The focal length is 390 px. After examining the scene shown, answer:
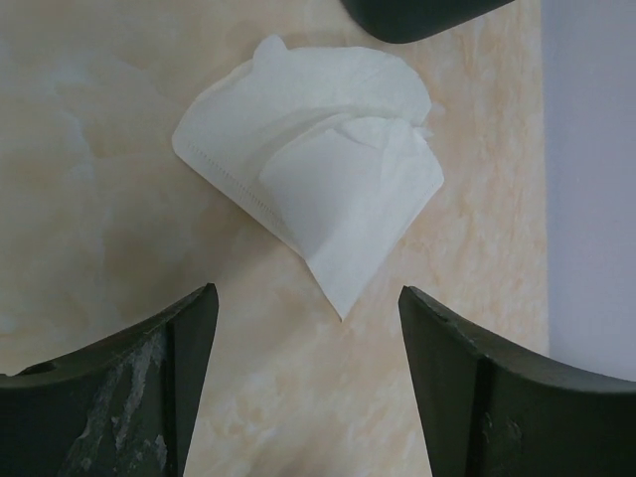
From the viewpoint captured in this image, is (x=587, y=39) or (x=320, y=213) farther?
(x=587, y=39)

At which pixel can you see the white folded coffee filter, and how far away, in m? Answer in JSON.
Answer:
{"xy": [316, 166], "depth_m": 0.178}

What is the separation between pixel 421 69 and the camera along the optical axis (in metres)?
0.222

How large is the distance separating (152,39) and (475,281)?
1.000 ft

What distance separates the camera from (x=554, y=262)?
489 mm

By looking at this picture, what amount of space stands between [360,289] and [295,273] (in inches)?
2.10

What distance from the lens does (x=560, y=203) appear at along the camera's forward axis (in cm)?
43.3

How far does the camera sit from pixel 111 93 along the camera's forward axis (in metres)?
0.119

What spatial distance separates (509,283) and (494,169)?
0.143m

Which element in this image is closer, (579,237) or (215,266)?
(215,266)

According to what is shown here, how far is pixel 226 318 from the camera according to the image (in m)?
0.168

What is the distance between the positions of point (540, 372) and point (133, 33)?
5.55 inches

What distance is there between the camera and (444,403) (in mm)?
100

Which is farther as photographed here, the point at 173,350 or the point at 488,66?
the point at 488,66

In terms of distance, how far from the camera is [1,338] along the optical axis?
0.114m

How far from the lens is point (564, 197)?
1.393 ft

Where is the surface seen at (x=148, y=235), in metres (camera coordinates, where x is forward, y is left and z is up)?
(0.137, 0.060, 0.002)

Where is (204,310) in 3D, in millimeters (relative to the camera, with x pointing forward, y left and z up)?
(130, 38, -23)
